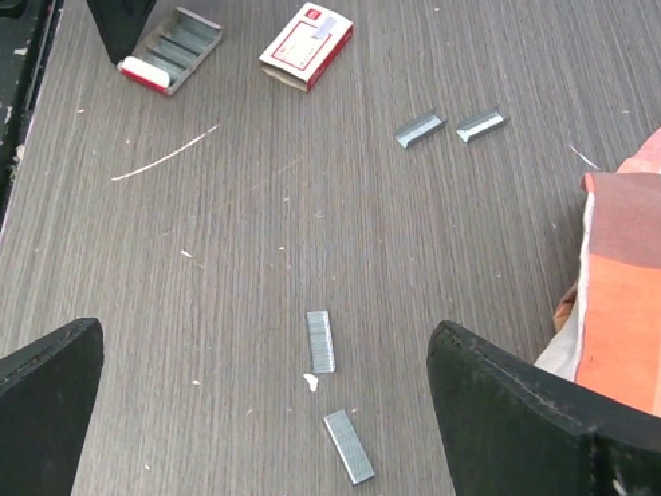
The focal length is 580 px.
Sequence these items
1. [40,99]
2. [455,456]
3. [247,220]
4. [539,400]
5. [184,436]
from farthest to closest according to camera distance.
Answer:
[40,99]
[247,220]
[184,436]
[455,456]
[539,400]

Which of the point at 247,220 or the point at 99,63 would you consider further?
the point at 99,63

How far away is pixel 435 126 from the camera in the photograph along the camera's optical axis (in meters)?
0.401

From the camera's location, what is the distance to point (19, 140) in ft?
1.236

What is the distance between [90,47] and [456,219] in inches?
11.27

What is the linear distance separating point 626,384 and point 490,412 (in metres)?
0.191

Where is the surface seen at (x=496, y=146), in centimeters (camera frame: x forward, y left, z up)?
(40.5, -11.1, 6.8)

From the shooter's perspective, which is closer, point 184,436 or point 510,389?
point 510,389

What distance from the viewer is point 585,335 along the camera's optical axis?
27.4 centimetres

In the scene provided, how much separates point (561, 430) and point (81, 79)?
1.317ft

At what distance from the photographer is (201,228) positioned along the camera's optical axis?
1.156 ft

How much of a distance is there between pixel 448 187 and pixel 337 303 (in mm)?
112

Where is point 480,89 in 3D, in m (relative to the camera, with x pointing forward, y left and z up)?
(0.428, -0.106, 0.113)

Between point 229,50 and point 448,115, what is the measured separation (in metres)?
0.163

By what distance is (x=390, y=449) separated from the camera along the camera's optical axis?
0.305 m

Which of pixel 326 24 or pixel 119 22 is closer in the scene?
pixel 119 22

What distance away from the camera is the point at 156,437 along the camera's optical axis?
294 mm

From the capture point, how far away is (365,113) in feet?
1.336

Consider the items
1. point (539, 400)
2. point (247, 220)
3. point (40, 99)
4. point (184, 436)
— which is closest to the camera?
point (539, 400)

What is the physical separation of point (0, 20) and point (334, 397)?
0.366 m

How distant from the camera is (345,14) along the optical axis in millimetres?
449

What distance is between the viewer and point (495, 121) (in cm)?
41.3

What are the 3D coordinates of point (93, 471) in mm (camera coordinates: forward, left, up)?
(282, 121, -114)
